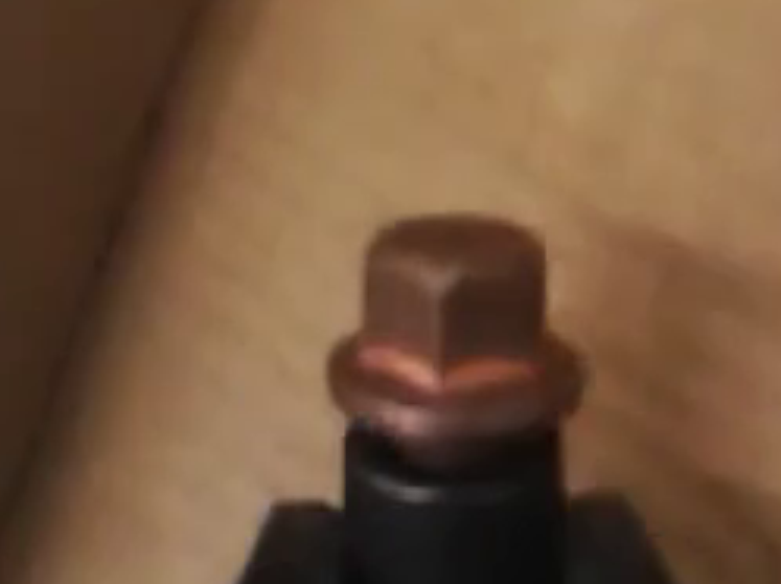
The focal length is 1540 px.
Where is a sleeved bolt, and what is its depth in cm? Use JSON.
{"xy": [453, 321], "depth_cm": 10.0}
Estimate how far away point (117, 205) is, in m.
0.161
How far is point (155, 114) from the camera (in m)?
0.162
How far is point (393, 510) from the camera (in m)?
0.101
